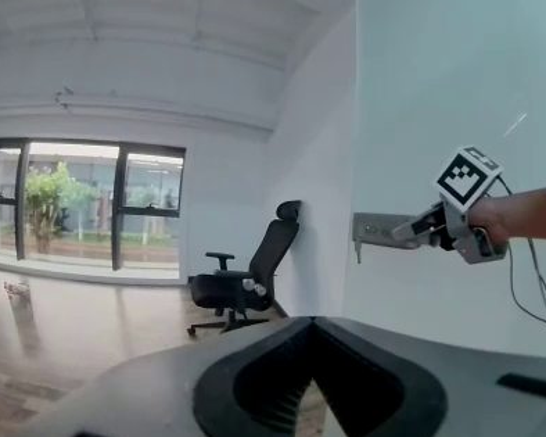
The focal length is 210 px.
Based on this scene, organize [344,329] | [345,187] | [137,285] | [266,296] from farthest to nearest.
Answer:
[137,285] > [266,296] > [345,187] > [344,329]

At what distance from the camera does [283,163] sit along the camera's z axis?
220.0 cm

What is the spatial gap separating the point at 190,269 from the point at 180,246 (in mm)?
346

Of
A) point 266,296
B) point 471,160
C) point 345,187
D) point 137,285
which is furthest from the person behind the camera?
point 137,285

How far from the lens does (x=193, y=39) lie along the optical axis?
7.493 ft

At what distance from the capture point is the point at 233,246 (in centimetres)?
287.7

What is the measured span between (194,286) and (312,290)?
897mm

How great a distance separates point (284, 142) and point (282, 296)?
1.613 meters

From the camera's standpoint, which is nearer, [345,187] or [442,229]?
[442,229]

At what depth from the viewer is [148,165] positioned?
2.811 metres

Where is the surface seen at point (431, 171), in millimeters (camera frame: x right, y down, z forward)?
(344, -103, 370)

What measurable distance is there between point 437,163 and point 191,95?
2911 millimetres

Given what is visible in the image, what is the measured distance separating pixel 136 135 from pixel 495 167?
340.8 cm

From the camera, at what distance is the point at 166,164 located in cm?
286.3

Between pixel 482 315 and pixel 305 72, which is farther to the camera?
pixel 305 72

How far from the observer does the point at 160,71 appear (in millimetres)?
2286

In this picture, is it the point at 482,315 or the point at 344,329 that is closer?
the point at 344,329

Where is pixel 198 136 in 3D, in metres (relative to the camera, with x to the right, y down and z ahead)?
(-1.032, -1.101, 2.719)

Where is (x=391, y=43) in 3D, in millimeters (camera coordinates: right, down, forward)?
(324, -511, 431)

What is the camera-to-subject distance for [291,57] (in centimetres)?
228.6

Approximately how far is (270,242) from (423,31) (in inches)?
67.64

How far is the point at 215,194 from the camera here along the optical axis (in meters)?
2.803

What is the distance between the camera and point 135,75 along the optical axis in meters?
2.207
